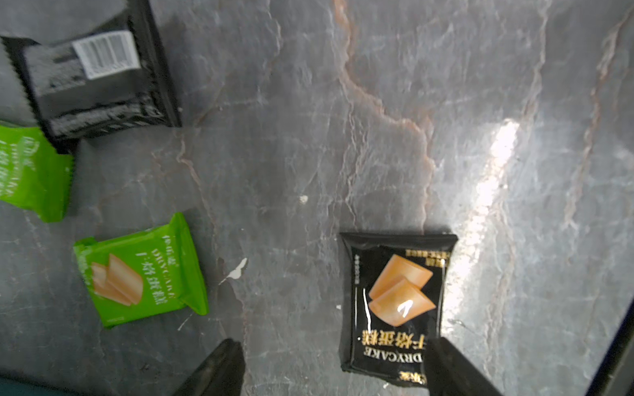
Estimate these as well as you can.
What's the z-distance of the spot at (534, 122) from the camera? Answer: Looks like 4.3 inches.
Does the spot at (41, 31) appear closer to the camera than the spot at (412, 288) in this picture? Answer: no
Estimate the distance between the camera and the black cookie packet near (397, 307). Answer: The depth is 4.9 inches.
